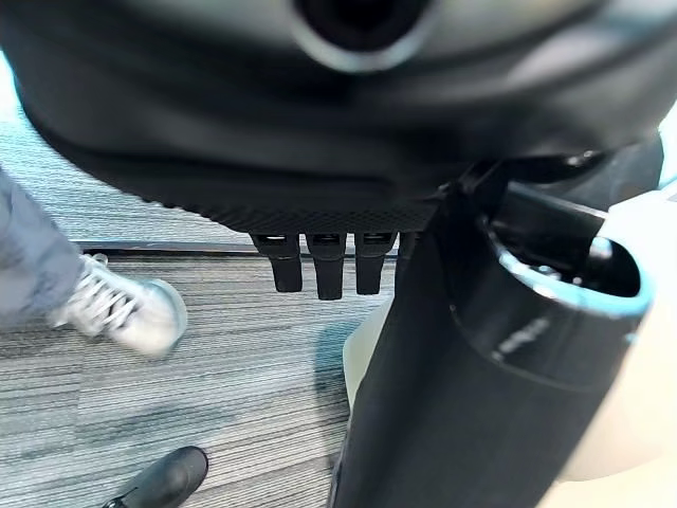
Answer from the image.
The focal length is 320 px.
Input: Taking depth into account, what's the distance between pixel (171, 369) and pixel (177, 358)? A rough figure will do.
Output: 2 cm
Input: Taking depth into account, what's the distance between pixel (95, 230) and pixel (495, 241)? A rough figure will do.
Output: 67 cm
Input: Taking depth into account, what's the distance between pixel (479, 377) and pixel (379, 181)? A rough figure will do.
Output: 4 cm
Input: Does pixel (479, 377) or pixel (171, 369) sit farther from the camera?
Output: Pixel (171, 369)
Input: Would you say pixel (495, 241) sits under 3 cm away from the camera? Write 1 for yes and 0 for no.
Output: 0
